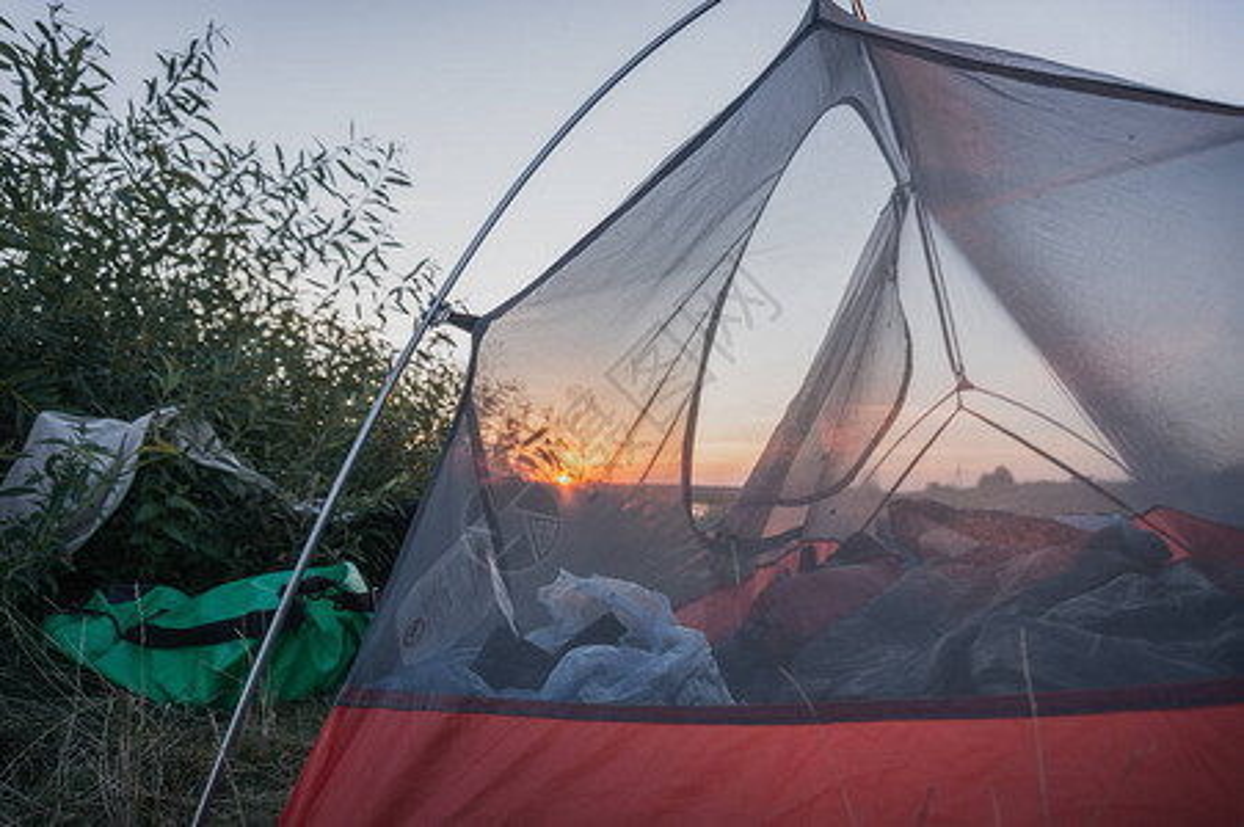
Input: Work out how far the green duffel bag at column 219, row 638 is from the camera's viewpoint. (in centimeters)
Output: 215.3 cm
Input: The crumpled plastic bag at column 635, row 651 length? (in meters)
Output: 0.365 m
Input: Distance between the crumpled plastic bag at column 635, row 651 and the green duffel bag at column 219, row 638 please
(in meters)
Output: 1.071 m
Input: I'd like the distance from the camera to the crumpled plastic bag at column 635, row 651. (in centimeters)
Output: 161.1 cm
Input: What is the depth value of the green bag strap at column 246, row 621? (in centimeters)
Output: 217.8 cm
